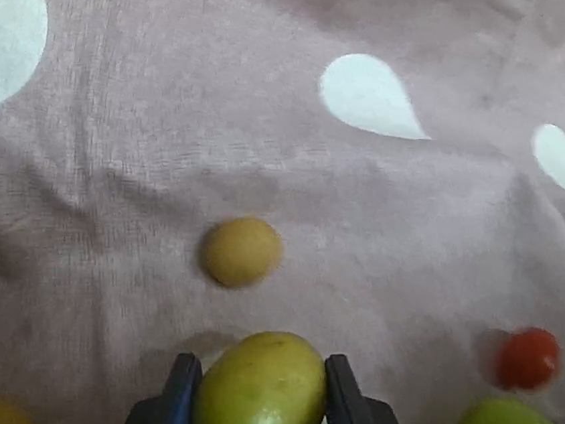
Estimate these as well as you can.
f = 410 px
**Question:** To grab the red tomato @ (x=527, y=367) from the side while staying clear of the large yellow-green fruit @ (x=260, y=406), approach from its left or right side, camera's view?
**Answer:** right

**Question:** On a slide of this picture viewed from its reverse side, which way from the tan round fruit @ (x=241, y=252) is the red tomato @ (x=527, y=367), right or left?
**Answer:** left

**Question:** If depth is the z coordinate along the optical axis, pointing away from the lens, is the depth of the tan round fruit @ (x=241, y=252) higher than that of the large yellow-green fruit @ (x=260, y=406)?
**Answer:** yes

